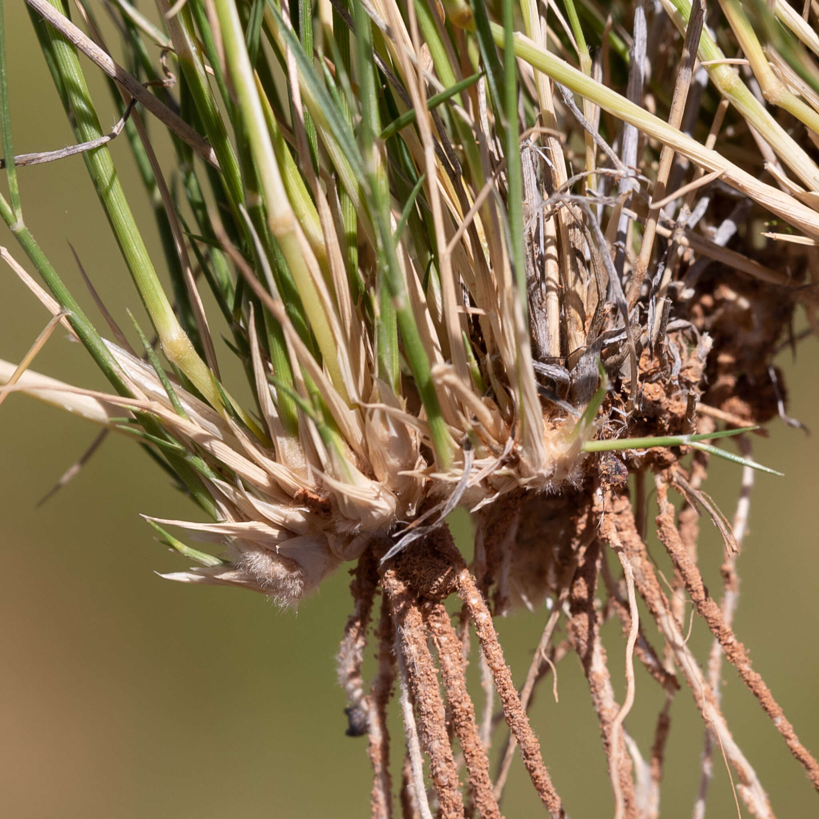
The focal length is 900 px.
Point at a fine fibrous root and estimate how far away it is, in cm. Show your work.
Pixel: (358, 643)
Opposite edges: (350, 735), (364, 551)
Size in the image = √((364 - 350)² + (735 - 551)²) = 185 px
True size ≈ 2.5 cm
Depth = focal length × true size / size in the image = 900 × 2.5 / 185 = 12.2 cm
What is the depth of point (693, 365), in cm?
11.6
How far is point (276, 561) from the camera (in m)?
0.109
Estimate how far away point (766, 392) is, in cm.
13.4
